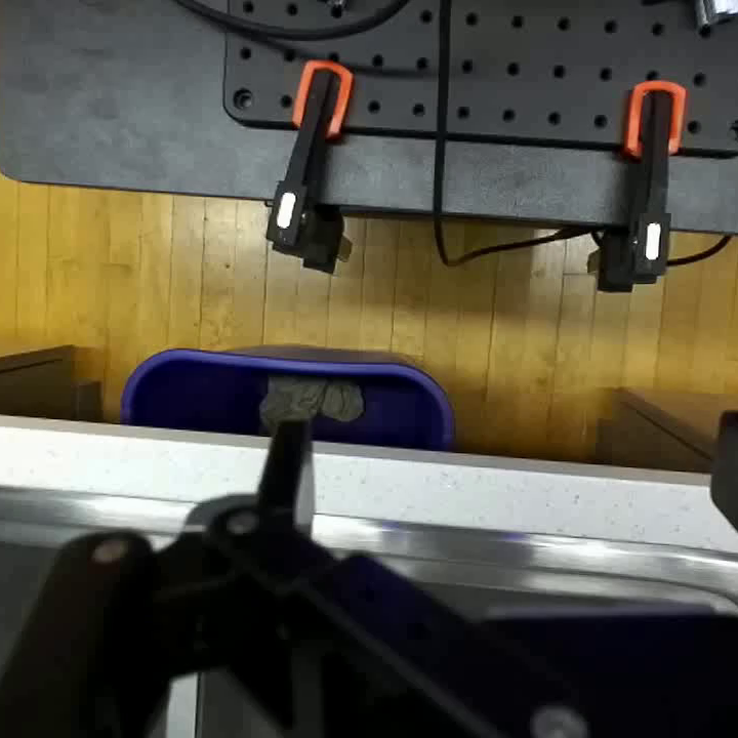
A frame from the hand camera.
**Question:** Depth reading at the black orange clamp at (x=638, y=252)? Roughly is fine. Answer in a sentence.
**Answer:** It's about 41 centimeters away.

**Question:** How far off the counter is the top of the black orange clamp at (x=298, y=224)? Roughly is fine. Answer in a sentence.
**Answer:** Its top is 4 centimeters up.

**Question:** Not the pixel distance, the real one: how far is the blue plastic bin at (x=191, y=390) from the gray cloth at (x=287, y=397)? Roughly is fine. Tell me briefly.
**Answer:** About 25 centimeters.

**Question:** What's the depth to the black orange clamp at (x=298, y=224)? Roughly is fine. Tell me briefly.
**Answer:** 43 centimeters or so.

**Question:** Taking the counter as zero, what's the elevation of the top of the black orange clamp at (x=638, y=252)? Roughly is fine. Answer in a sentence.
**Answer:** It reaches 4 centimeters.

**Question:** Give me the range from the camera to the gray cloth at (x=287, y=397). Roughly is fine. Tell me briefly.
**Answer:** 132 centimeters or so.

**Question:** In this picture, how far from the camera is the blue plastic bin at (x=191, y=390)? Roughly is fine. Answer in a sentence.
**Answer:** It's 111 centimeters away.

